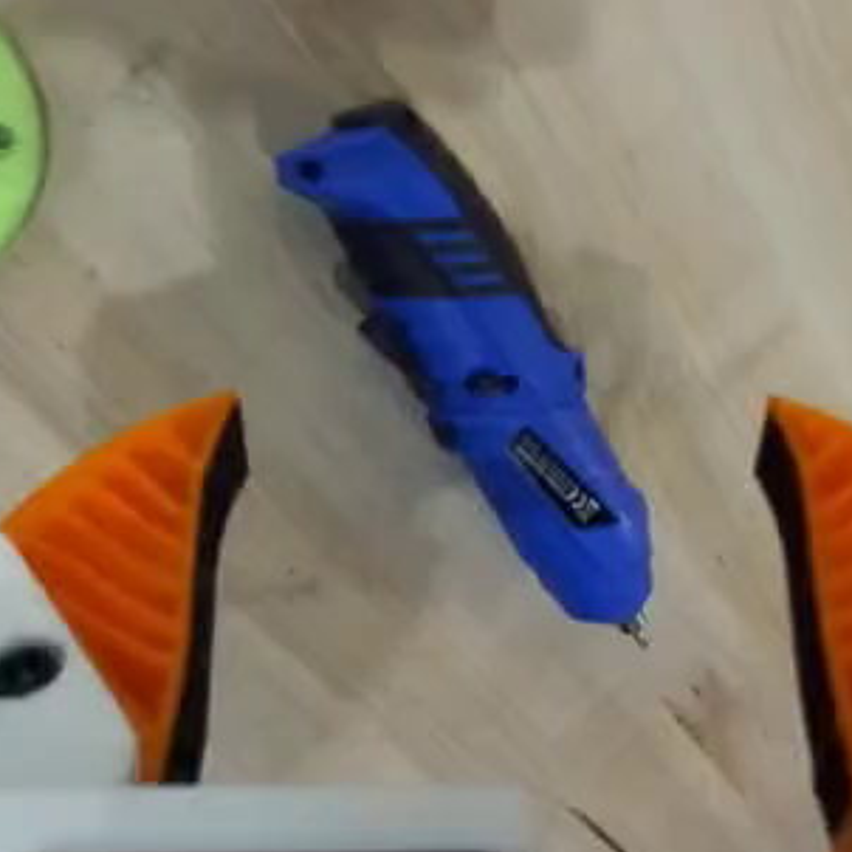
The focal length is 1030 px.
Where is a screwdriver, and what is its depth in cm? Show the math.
Position in the image: (475, 410)
Opposite edges: (426, 416), (557, 339)
Span in pixels = sqrt((557 - 426)^2 + (416 - 339)^2) = 152 px
Physical span: about 4.8 cm
Distance = focal length * physical span / span in pixels = 1030 * 4.8 / 152 = 32.5 cm
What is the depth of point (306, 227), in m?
0.324
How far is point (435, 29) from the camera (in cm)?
31.4
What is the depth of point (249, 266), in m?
0.323
